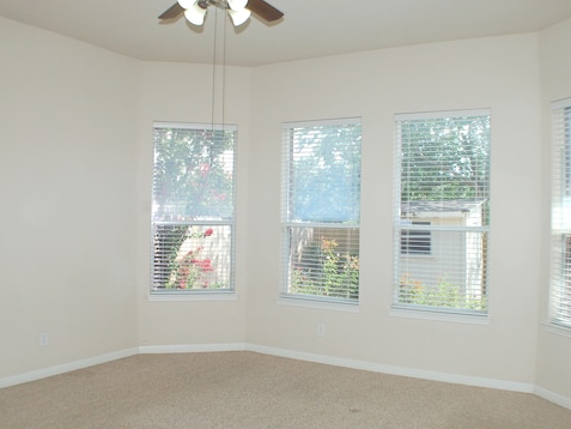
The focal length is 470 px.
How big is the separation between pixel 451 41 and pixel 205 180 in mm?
2714

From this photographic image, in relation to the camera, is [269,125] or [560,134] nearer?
[560,134]

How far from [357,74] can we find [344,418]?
3000 mm

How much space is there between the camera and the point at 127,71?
4.70m

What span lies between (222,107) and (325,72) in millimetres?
1134

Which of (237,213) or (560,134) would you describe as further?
(237,213)

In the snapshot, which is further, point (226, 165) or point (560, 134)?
point (226, 165)

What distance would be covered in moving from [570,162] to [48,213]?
4.33m

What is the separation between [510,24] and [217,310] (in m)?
3.75

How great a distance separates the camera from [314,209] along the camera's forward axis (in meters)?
4.67

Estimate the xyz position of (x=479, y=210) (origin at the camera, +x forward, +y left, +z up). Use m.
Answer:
(3.97, -1.68, 0.04)

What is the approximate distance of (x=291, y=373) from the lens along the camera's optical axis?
166 inches

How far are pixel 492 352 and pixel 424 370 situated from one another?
0.60 metres

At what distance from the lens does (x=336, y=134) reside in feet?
15.0

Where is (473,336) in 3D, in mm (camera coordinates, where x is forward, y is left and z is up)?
(3936, -1605, -1036)

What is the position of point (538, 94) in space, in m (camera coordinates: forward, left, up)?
(3.73, -2.07, 0.99)

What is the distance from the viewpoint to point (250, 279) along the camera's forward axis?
4.90 m

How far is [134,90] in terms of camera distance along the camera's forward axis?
4.76 metres

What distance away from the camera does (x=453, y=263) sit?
4.08 m

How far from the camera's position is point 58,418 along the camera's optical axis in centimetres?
328

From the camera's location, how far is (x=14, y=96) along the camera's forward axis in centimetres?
393
